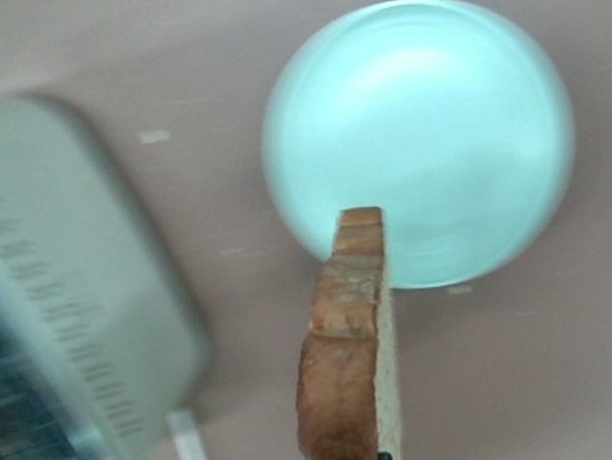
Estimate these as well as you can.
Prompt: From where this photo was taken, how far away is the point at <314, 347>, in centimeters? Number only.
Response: 14.1

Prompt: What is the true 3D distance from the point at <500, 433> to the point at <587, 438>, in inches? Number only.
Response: 2.9

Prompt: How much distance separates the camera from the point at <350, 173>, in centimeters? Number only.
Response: 44.6

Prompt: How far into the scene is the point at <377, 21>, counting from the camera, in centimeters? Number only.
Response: 40.3

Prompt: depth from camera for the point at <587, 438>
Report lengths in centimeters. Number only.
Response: 49.6

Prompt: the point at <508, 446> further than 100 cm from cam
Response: no

